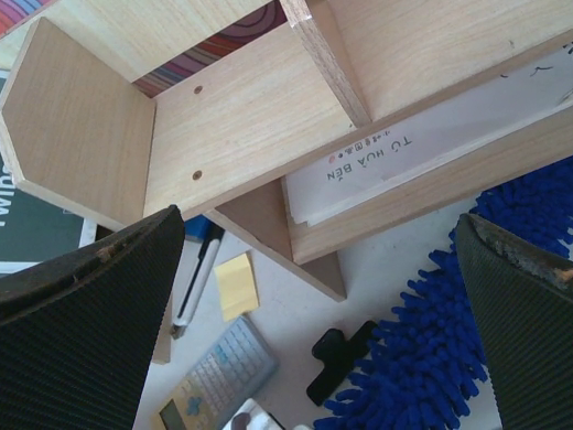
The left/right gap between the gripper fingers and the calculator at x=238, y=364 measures 10 cm left.
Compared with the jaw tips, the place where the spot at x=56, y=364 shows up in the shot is lower.
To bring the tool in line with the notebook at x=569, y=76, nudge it right.
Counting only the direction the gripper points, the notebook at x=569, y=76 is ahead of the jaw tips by 20 cm.
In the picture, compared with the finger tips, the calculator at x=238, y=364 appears lower.
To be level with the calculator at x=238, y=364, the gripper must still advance 6 cm.
